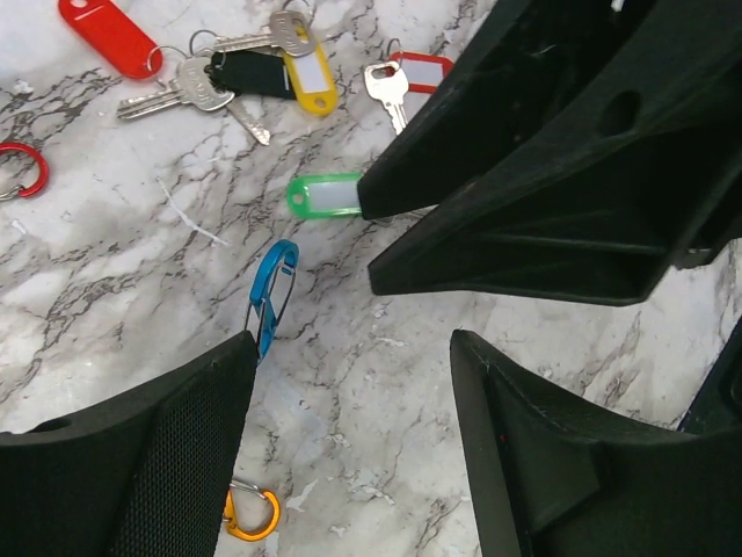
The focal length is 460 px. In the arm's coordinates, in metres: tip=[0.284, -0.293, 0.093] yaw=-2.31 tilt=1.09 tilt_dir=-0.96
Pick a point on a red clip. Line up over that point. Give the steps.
Red clip: pixel (24, 192)
Spot straight below the gripper: (296, 347)
Error right in the picture ≈ -0.113 m
Error up in the picture ≈ 0.060 m
Picture right, in the arm's axes = (cos(yaw), sin(yaw)) = (cos(-2.31), sin(-2.31)) = (-0.674, -0.739)
Picture up, in the arm's axes = (-sin(yaw), cos(yaw)) = (0.739, -0.674)
Move = error right × picture right + error up × picture up = -0.113 × (-0.674, -0.739) + 0.060 × (0.739, -0.674) = (0.121, 0.043) m
Goal = tip + move = (0.284, -0.293) + (0.121, 0.043) = (0.405, -0.250) m
Distance to move = √(0.121² + 0.043²) = 0.128 m
Lined up before the move (within 0.02 m)? 0.128 ≥ 0.02, so no
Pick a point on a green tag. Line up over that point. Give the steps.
Green tag: pixel (322, 196)
Spot straight below the gripper: (296, 347)
Error right in the picture ≈ 0.010 m
Error up in the picture ≈ 0.077 m
Picture right, in the arm's axes = (cos(yaw), sin(yaw)) = (cos(-2.31), sin(-2.31)) = (-0.674, -0.739)
Picture up, in the arm's axes = (-sin(yaw), cos(yaw)) = (0.739, -0.674)
Move = error right × picture right + error up × picture up = 0.010 × (-0.674, -0.739) + 0.077 × (0.739, -0.674) = (0.050, -0.059) m
Goal = tip + move = (0.284, -0.293) + (0.050, -0.059) = (0.334, -0.352) m
Distance to move = √(0.050² + (-0.059)²) = 0.077 m
Lined up before the move (within 0.02 m)? 0.077 ≥ 0.02, so no
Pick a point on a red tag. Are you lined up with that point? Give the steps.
Red tag: pixel (426, 70)
Spot straight below the gripper: (296, 347)
Error right in the picture ≈ 0.072 m
Error up in the picture ≈ 0.163 m
Picture right, in the arm's axes = (cos(yaw), sin(yaw)) = (cos(-2.31), sin(-2.31)) = (-0.674, -0.739)
Picture up, in the arm's axes = (-sin(yaw), cos(yaw)) = (0.739, -0.674)
Move = error right × picture right + error up × picture up = 0.072 × (-0.674, -0.739) + 0.163 × (0.739, -0.674) = (0.072, -0.163) m
Goal = tip + move = (0.284, -0.293) + (0.072, -0.163) = (0.356, -0.456) m
Distance to move = √(0.072² + (-0.163)²) = 0.178 m
Lined up (within 0.02 m)? 0.178 ≥ 0.02, so no
